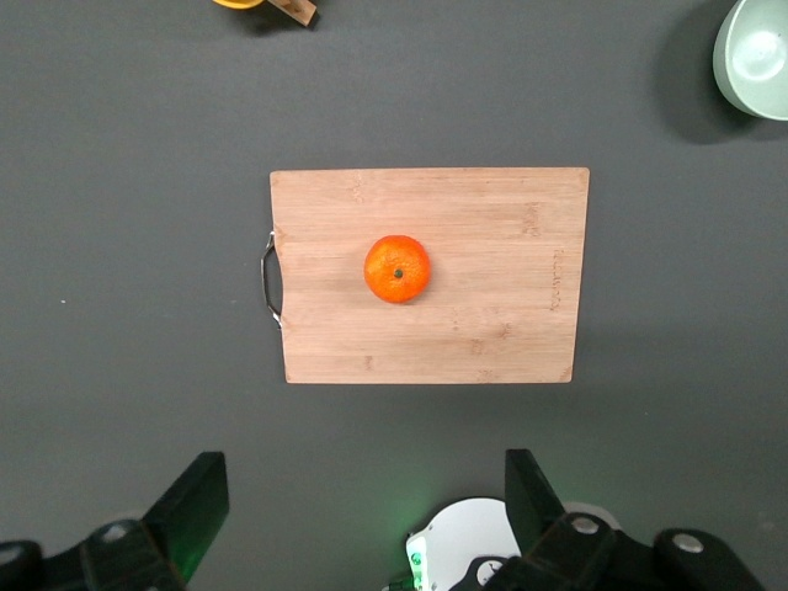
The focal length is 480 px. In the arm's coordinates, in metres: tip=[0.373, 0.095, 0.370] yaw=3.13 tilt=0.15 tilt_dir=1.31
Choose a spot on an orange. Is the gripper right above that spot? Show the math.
Orange: at (398, 261)
Where the gripper would land: (398, 290)
Gap right in the picture ≈ 0.001 m
Gap up in the picture ≈ 0.028 m
Picture right, in the arm's axes = (cos(yaw), sin(yaw)) = (cos(3.13), sin(3.13)) = (-1.000, 0.012)
Picture up, in the arm's axes = (-sin(yaw), cos(yaw)) = (-0.012, -1.000)
Move = gap right × picture right + gap up × picture up = 0.001 × (-1.000, 0.012) + 0.028 × (-0.012, -1.000) = (-0.001, -0.028) m
New position = tip + move = (0.373, 0.095) + (-0.001, -0.028) = (0.372, 0.067) m
Length of the move = √((-0.001)² + (-0.028)²) = 0.028 m
Lined up (within 0.02 m)? 0.028 ≥ 0.02, so no
